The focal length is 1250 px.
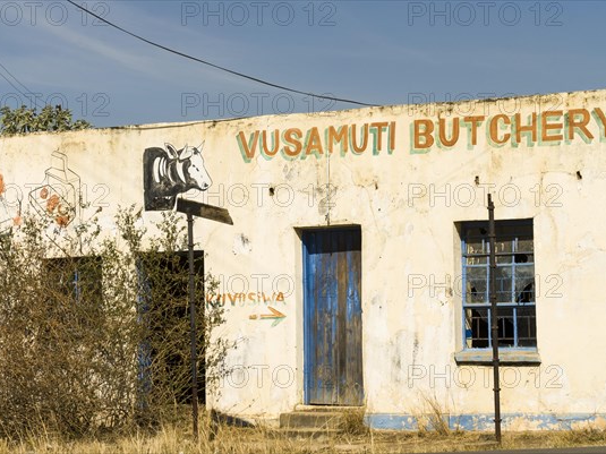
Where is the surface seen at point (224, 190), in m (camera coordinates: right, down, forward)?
(-1.08, -0.50, 17.26)

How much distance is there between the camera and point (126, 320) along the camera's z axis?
15.7 m

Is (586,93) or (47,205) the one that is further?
(47,205)

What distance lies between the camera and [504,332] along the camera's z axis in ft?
52.0

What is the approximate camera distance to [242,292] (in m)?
17.1

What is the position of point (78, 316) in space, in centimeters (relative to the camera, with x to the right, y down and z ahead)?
(-280, 112, 1561)

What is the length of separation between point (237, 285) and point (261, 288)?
366mm

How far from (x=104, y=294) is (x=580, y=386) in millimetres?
6042

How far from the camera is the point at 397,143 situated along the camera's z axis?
53.2 ft

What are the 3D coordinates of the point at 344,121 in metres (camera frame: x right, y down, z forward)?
(0.55, -1.39, 16.55)

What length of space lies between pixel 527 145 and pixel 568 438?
3604 millimetres

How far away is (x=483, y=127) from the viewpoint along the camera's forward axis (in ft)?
51.6

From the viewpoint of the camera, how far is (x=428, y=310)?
15952mm

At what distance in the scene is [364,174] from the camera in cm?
1641

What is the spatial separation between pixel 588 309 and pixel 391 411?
2.86 m

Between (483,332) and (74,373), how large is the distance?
5156 millimetres

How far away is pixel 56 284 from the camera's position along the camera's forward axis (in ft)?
52.0

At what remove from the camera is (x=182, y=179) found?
17.5m

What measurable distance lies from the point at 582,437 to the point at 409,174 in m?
3.99
